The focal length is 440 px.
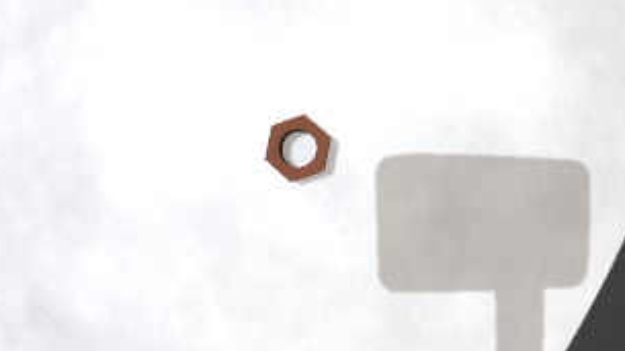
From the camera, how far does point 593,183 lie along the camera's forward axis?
118 mm

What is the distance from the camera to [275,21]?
0.125 metres

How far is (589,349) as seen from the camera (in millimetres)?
765

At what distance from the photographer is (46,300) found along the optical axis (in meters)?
0.131

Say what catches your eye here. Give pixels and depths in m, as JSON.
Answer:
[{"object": "nut", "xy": [277, 140], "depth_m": 0.116}]

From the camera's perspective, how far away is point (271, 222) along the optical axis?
125 mm

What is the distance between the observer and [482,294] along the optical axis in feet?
0.397
